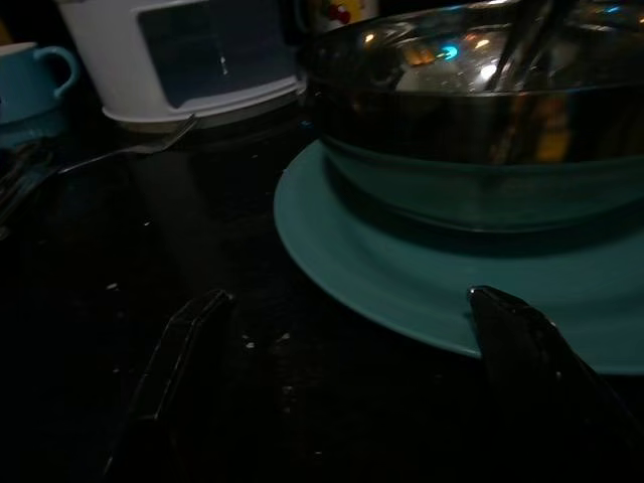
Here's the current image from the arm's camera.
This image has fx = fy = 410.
Query: Depth reading at the spot at pixel column 509, row 321? (Unit: centimeters) Roughly is fine. Reply in plain English.
Result: Somewhere near 9 centimetres.
Query: nearer the camera? the spot at pixel column 78, row 156 or the spot at pixel column 491, row 213
Reply in plain English.
Result: It looks like the spot at pixel column 491, row 213 is nearer.
Query: What's farther from the viewpoint: the spot at pixel column 16, row 129 or the spot at pixel column 504, row 122? Reply in plain English.
Result: It would be the spot at pixel column 16, row 129.
Query: The spot at pixel column 480, row 183 is it farther from camera than the spot at pixel column 218, row 197?
Result: No
Query: For the log: distance between the spot at pixel column 78, row 156 and the spot at pixel column 509, row 321? (Unit: centimeters) Roughly is fine. Reply in plain English.
Result: ~37 centimetres
Query: How distant is the spot at pixel column 16, row 129 from the spot at pixel column 218, row 197? (Unit: centimeters) Roughly is fine. Reply in plain English.
Result: approx 28 centimetres
